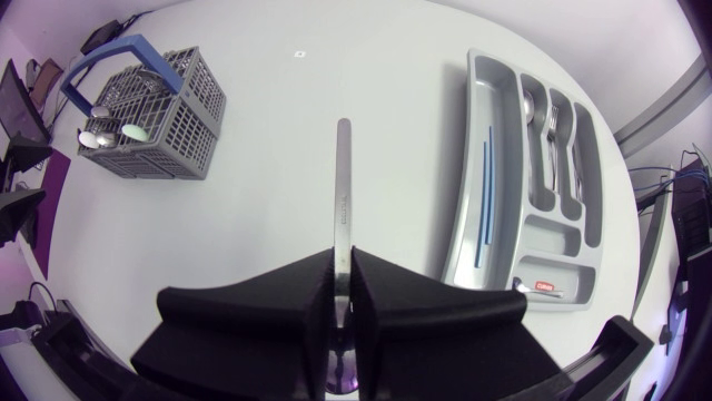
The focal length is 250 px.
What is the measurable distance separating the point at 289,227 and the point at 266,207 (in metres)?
0.040

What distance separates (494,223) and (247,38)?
530 millimetres

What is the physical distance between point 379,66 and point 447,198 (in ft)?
0.763

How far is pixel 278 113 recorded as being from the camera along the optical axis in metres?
0.348

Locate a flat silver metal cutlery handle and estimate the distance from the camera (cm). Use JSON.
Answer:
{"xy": [344, 191], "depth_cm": 10.4}

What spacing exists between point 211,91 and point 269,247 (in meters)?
0.228

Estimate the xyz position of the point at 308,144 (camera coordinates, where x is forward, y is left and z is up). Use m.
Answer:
(0.331, 0.049, 0.058)

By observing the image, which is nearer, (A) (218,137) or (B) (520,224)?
(B) (520,224)

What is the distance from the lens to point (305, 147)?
12.97 inches

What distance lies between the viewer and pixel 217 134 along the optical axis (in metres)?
0.325

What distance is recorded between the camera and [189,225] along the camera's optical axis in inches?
11.81

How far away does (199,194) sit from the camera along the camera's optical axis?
31.4cm

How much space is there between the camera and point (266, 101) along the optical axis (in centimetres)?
35.6

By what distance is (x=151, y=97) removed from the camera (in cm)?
22.9

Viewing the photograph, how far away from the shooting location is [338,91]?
357 millimetres

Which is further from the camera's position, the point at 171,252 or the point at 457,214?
the point at 171,252

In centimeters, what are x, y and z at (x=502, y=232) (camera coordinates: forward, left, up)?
(27.6, -20.0, -5.7)

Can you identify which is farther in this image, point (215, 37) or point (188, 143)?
point (215, 37)
